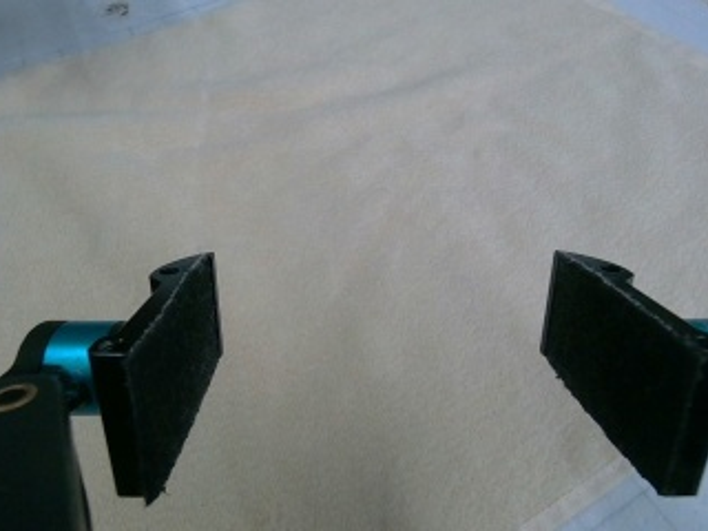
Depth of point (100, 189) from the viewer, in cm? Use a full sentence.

Point (100, 189) lies at roughly 23.5 centimeters from the camera.

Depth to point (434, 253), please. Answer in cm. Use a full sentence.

From where the picture was taken, point (434, 253) is about 20.8 centimeters away.

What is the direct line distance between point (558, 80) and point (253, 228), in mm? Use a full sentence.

As the crow flies, point (558, 80) to point (253, 228) is 191 millimeters.

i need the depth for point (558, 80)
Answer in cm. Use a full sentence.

The estimated depth of point (558, 80) from the camera is 27.4 centimeters.

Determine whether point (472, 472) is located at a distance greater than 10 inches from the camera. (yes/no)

No

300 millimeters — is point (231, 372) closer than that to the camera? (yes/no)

Yes

